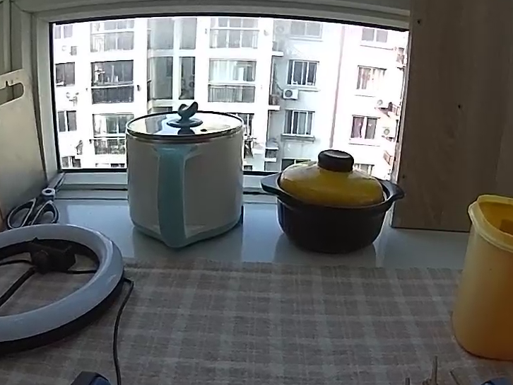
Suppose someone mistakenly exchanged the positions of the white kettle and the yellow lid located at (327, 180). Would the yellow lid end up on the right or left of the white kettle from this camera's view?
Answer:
left
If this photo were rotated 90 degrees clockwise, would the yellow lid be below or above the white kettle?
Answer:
below
